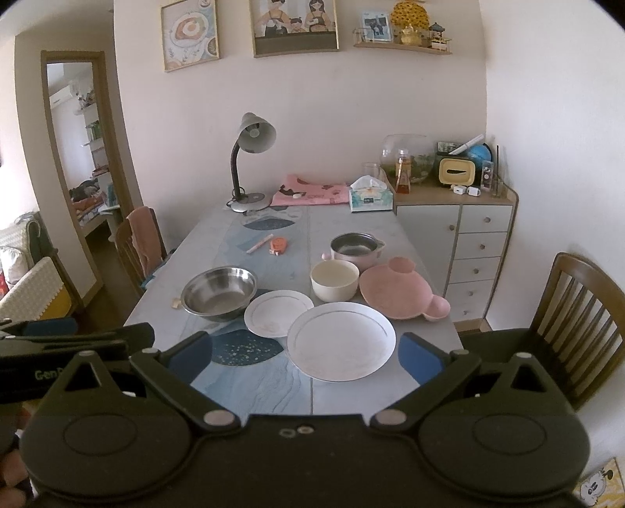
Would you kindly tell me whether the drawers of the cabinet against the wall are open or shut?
The drawers of the cabinet are shut.
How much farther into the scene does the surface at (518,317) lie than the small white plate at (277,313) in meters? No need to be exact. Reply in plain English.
The surface at (518,317) is more remote from the camera than the small white plate at (277,313) by 0.45 metres.
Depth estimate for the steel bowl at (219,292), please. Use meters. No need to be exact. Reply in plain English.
In camera coordinates, the steel bowl at (219,292) has a depth of 0.73 metres.
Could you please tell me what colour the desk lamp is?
Grey
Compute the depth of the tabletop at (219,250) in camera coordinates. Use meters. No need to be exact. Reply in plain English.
The tabletop at (219,250) has a depth from the camera of 0.94 metres.
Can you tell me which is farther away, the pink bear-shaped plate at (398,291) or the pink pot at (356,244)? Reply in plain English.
Of the two, the pink bear-shaped plate at (398,291) and the pink pot at (356,244), the farther is the pink pot.
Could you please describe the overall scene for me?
This is a room with a large table in the middle, holding several plates and bowls along with a lamp and a tissue box. Wooden chairs stand on either side, and a cabinet with assorted items on top sits by the far wall. Framed pictures and a small shelf hang above, and part of a black gripper fills the foreground.
